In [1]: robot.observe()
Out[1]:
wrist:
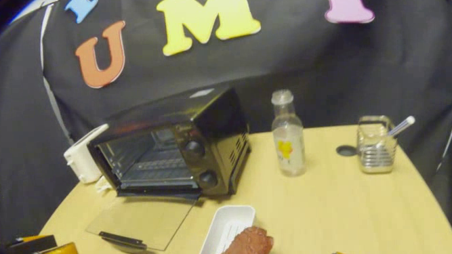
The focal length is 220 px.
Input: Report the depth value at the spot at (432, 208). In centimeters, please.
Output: 21.3
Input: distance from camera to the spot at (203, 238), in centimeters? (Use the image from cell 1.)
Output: 32.6
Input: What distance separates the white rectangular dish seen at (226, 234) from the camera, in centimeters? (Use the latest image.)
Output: 31.1
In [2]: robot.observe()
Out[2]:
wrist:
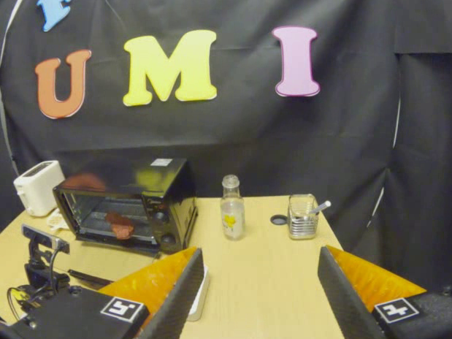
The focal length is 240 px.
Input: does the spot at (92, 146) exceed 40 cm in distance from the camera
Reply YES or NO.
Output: YES.
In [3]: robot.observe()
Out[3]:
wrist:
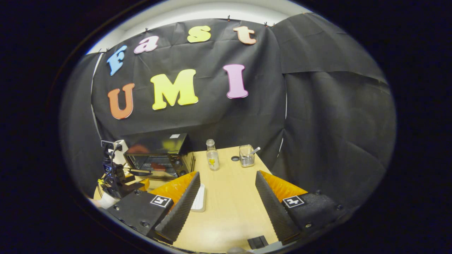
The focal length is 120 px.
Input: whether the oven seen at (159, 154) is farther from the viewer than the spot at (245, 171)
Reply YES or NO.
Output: NO.
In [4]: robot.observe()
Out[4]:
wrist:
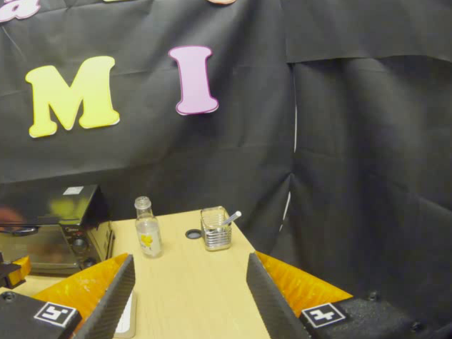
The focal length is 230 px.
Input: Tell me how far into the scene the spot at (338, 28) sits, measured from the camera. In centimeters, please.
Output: 55.6
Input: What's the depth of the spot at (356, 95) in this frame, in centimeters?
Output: 61.3
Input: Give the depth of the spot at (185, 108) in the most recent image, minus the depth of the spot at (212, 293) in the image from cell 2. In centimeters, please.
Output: 37.1
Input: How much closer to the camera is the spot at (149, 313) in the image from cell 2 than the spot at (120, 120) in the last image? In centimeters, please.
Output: 65.2
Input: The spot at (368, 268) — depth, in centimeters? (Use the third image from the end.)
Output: 9.7
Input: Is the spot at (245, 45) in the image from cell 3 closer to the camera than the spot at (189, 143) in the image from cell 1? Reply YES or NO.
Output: NO.
